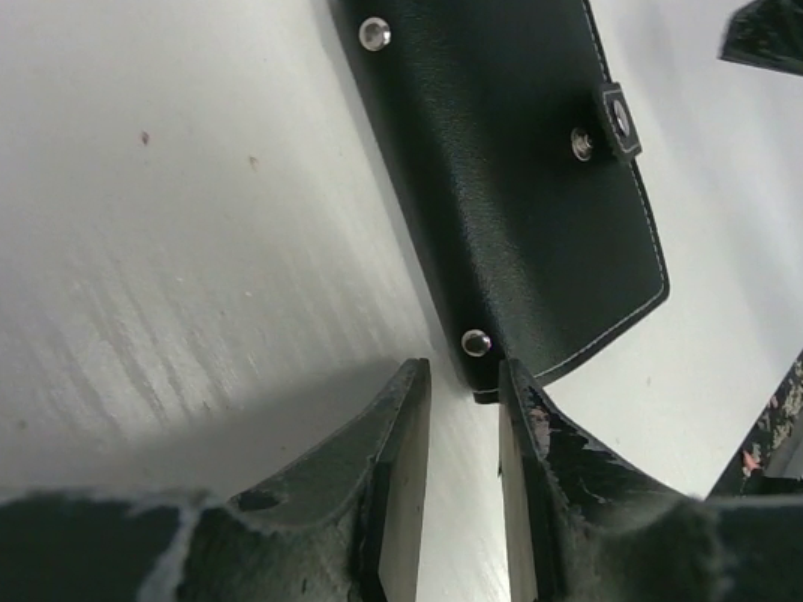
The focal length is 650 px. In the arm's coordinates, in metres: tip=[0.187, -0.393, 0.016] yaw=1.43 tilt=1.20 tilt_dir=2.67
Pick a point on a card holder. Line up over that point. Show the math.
Card holder: pixel (493, 96)
Going straight down, the gripper lands at: (432, 376)
Error right in the image ≈ 0.004 m
Error up in the image ≈ 0.066 m
Image right, in the arm's axes = (cos(yaw), sin(yaw)) = (cos(1.43), sin(1.43)) = (0.140, 0.990)
Image up, in the arm's axes = (-sin(yaw), cos(yaw)) = (-0.990, 0.140)
Move = error right × image right + error up × image up = 0.004 × (0.140, 0.990) + 0.066 × (-0.990, 0.140) = (-0.065, 0.013) m
New position = tip + move = (0.187, -0.393) + (-0.065, 0.013) = (0.122, -0.380) m
Distance to move = √((-0.065)² + 0.013²) = 0.066 m
Lined up already (within 0.02 m)? 0.066 ≥ 0.02, so no
